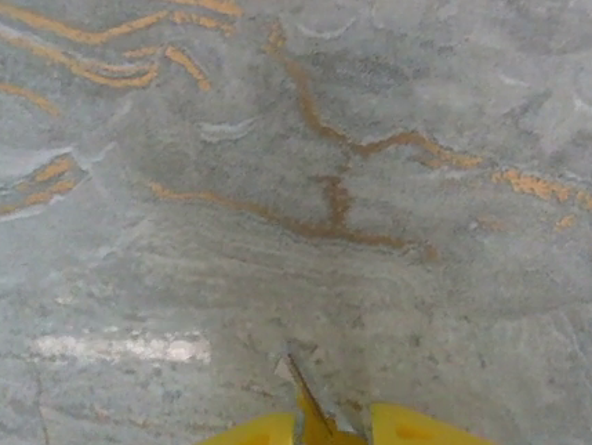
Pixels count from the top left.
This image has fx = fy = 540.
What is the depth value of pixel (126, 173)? approximately 3.5 in
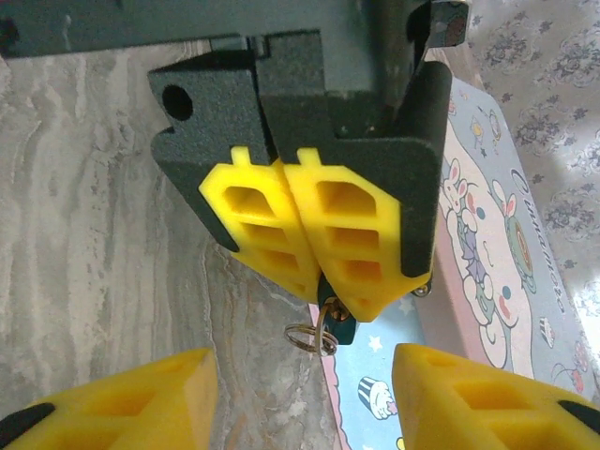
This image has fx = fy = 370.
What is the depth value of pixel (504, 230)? approximately 6.6 in
